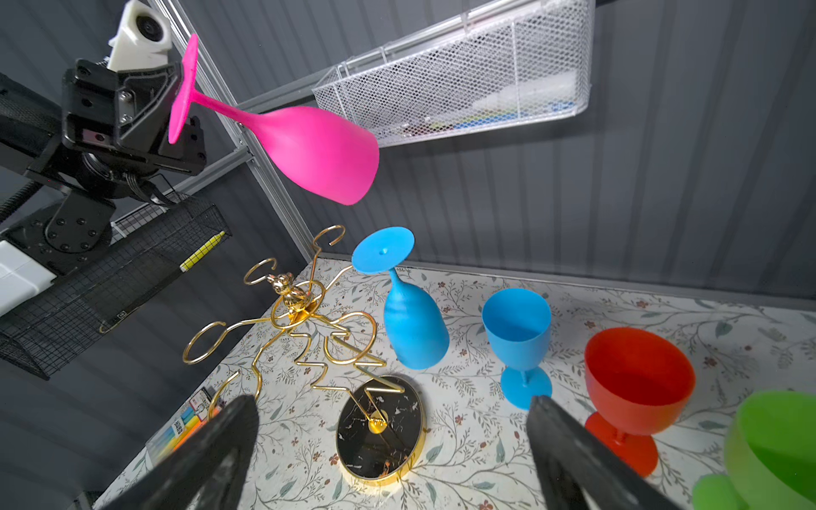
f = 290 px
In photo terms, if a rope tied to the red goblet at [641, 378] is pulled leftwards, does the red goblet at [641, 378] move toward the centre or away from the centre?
toward the centre
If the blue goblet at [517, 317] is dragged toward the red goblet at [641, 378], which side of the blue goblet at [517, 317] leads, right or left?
right
